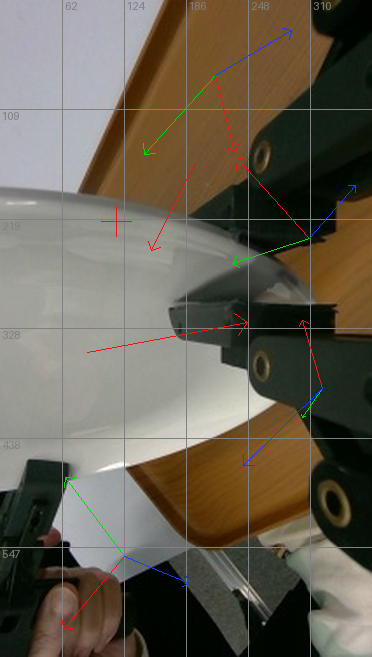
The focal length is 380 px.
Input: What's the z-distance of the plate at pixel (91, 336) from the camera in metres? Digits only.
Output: 0.121
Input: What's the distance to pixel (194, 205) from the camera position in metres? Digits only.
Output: 0.233
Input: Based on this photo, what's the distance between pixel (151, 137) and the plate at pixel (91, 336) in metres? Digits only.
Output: 0.166
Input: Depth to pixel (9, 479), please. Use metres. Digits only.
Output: 0.204
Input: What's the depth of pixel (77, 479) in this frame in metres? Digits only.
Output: 0.423
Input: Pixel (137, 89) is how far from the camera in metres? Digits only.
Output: 0.221
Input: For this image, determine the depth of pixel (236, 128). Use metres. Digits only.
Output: 0.204
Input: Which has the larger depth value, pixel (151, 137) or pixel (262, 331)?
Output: pixel (151, 137)
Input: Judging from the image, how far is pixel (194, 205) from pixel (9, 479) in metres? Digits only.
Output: 0.189
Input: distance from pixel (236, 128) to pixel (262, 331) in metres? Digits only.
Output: 0.170
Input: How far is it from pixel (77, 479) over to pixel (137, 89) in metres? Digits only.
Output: 0.381
